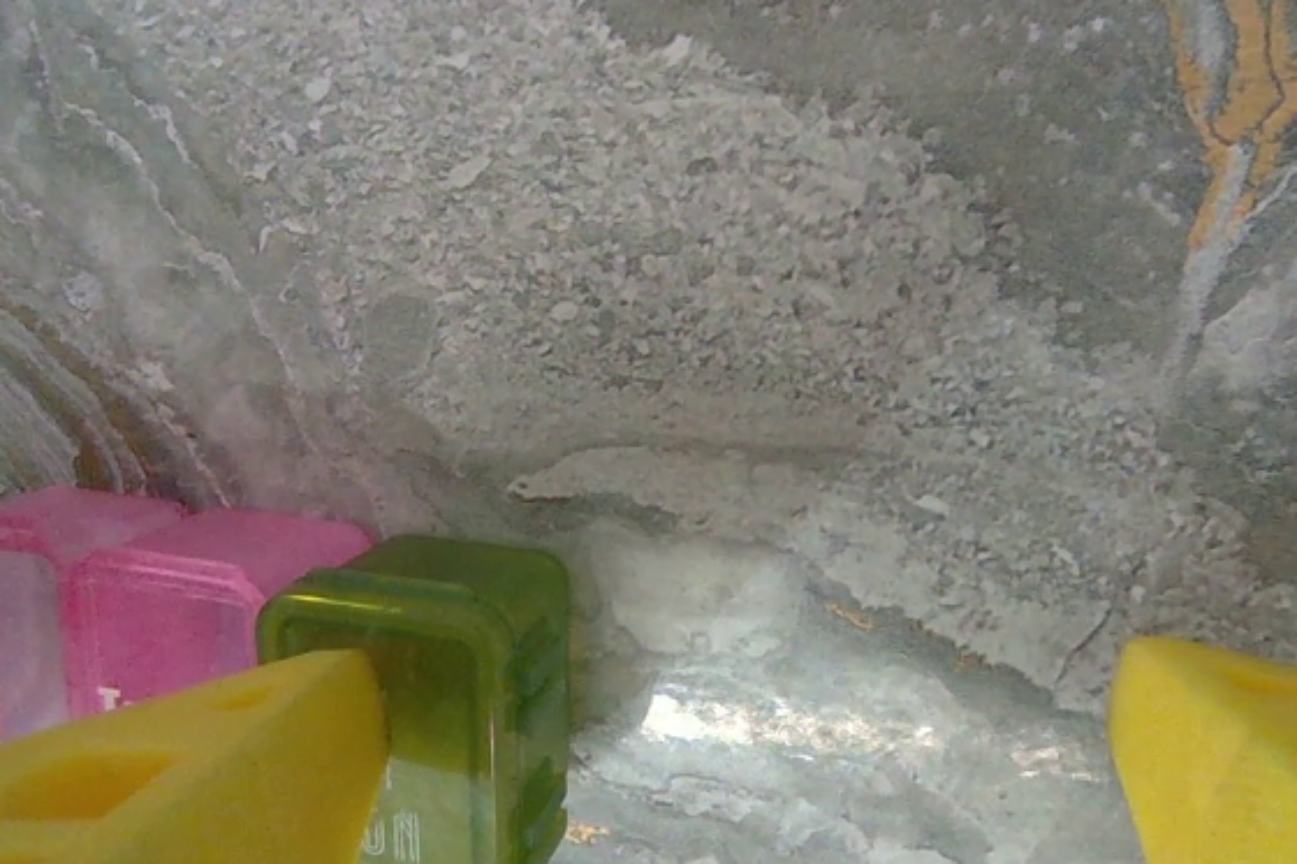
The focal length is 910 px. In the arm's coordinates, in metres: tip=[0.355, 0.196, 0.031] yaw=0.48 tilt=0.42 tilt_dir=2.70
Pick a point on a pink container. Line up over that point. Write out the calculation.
Pink container: pixel (47, 529)
Going straight down, the gripper lands at: (780, 626)
Gap right in the image ≈ -0.089 m
Gap up in the image ≈ 0.013 m
Image right, in the arm's axes = (cos(yaw), sin(yaw)) = (cos(0.48), sin(0.48)) = (0.887, 0.462)
Image up, in the arm's axes = (-sin(yaw), cos(yaw)) = (-0.462, 0.887)
Move = gap right × image right + gap up × image up = -0.089 × (0.887, 0.462) + 0.013 × (-0.462, 0.887) = (-0.085, -0.030) m
Goal = tip + move = (0.355, 0.196) + (-0.085, -0.030) = (0.270, 0.166) m
Distance to move = √((-0.085)² + (-0.030)²) = 0.090 m
Lined up before moving (within 0.02 m)? 0.090 ≥ 0.02, so no
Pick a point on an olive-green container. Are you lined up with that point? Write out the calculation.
Olive-green container: pixel (459, 624)
Going straight down, the gripper lands at: (780, 626)
Gap right in the image ≈ -0.029 m
Gap up in the image ≈ 0.007 m
Image right, in the arm's axes = (cos(yaw), sin(yaw)) = (cos(0.48), sin(0.48)) = (0.887, 0.462)
Image up, in the arm's axes = (-sin(yaw), cos(yaw)) = (-0.462, 0.887)
Move = gap right × image right + gap up × image up = -0.029 × (0.887, 0.462) + 0.007 × (-0.462, 0.887) = (-0.029, -0.007) m
Goal = tip + move = (0.355, 0.196) + (-0.029, -0.007) = (0.326, 0.189) m
Distance to move = √((-0.029)² + (-0.007)²) = 0.030 m
Lined up (within 0.02 m)? 0.030 ≥ 0.02, so no
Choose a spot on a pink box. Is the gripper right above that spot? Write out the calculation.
Pink box: pixel (160, 610)
Going straight down, the gripper lands at: (780, 626)
Gap right in the image ≈ -0.068 m
Gap up in the image ≈ 0.005 m
Image right, in the arm's axes = (cos(yaw), sin(yaw)) = (cos(0.48), sin(0.48)) = (0.887, 0.462)
Image up, in the arm's axes = (-sin(yaw), cos(yaw)) = (-0.462, 0.887)
Move = gap right × image right + gap up × image up = -0.068 × (0.887, 0.462) + 0.005 × (-0.462, 0.887) = (-0.063, -0.027) m
Goal = tip + move = (0.355, 0.196) + (-0.063, -0.027) = (0.292, 0.169) m
Distance to move = √((-0.063)² + (-0.027)²) = 0.069 m
Lined up (within 0.02 m)? 0.069 ≥ 0.02, so no
